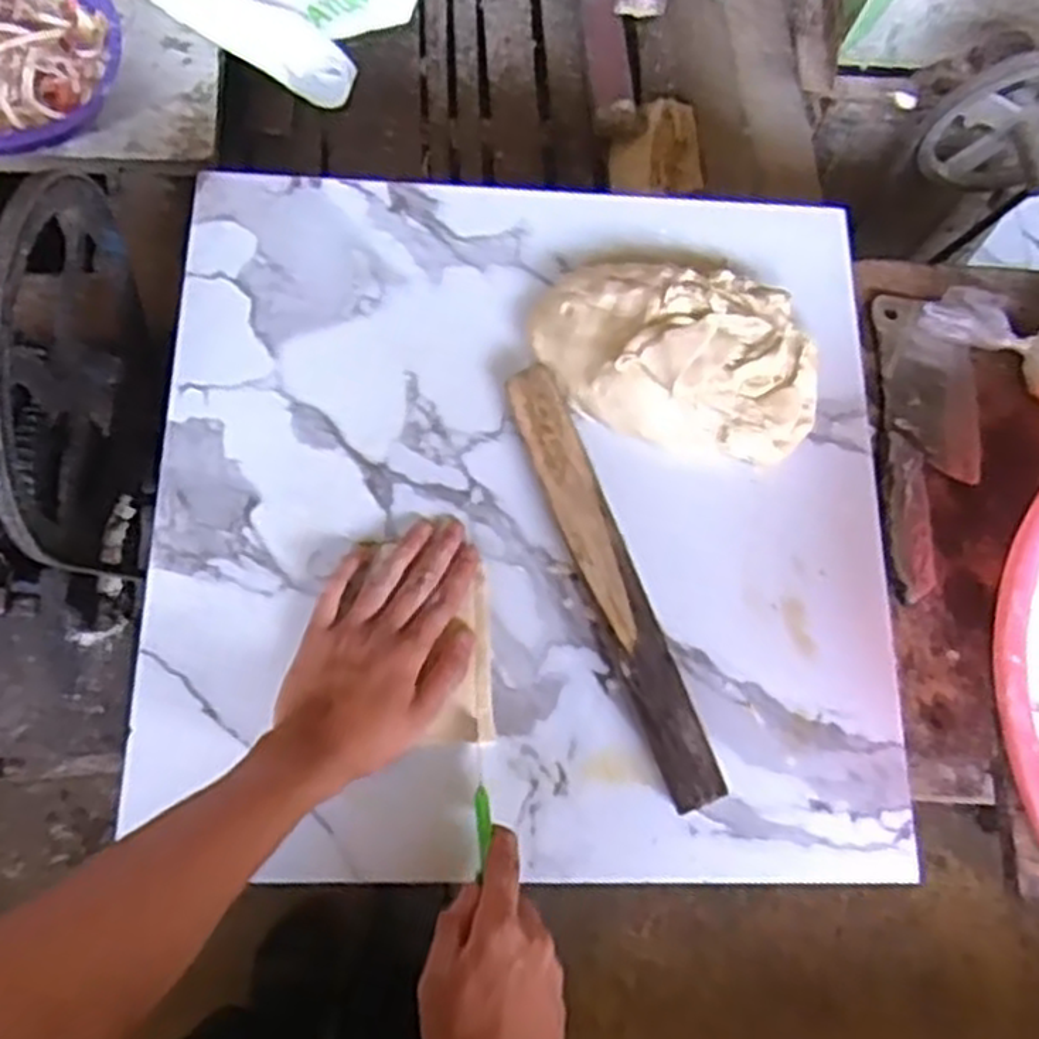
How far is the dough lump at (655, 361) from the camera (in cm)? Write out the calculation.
Edges: (529, 336), (817, 374)
Actual size ~ 20.2 cm
Apparent size = sqrt((817 - 529)**2 + (374 - 336)**2) = 290 px
Focal length ~ 970 px
Depth = focal length * actual size / apparent size = 970 * 20.2 / 290 = 67.6 cm
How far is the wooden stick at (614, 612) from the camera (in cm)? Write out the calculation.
Edges: (521, 372), (704, 807)
Actual size ~ 30.8 cm
Apparent size = sqrt((704 - 521)**2 + (807 - 372)**2) = 472 px
Depth = focal length * actual size / apparent size = 970 * 30.8 / 472 = 63.3 cm
